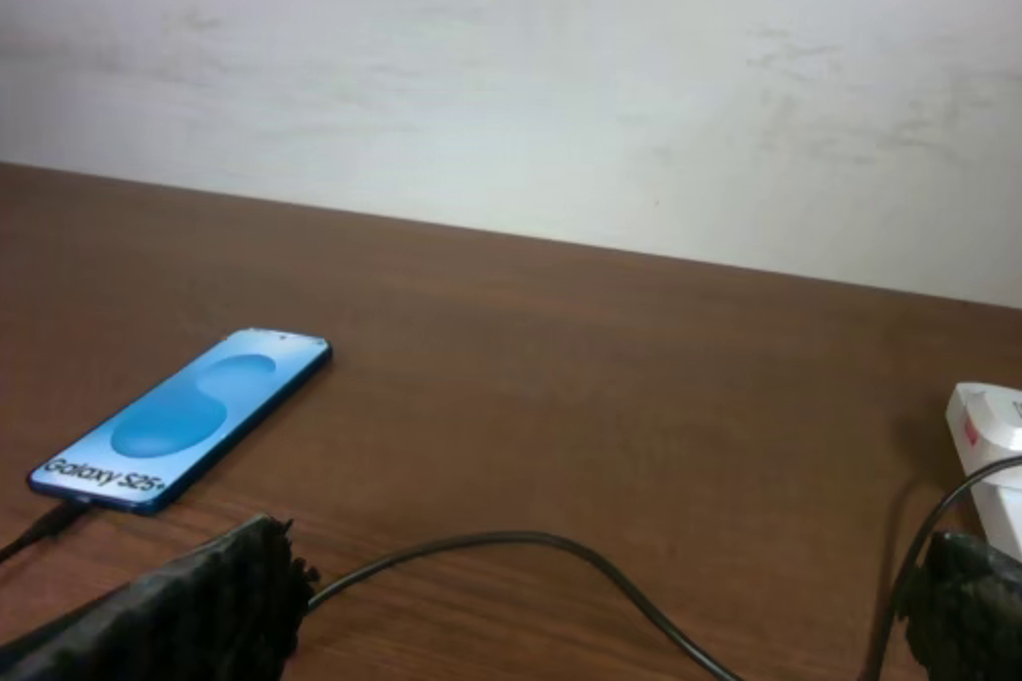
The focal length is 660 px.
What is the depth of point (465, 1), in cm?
56.7
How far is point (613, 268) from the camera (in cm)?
60.6
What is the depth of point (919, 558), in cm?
32.4
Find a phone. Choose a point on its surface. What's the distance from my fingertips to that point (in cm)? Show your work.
Where the fingertips would meet: pixel (609, 555), depth ≈ 9.5 cm
Phone: pixel (144, 455), depth ≈ 33.8 cm
Ahead = object depth − fingertip depth = 33.8 − 9.5 = 24.3 cm
Right of the fingertips ≈ -24.1 cm
Down from the fingertips ≈ 3.8 cm
Total distance = √(ahead² + right² + down²) = √(24.3² + (-24.1)² + 3.8²) = 34.4 cm
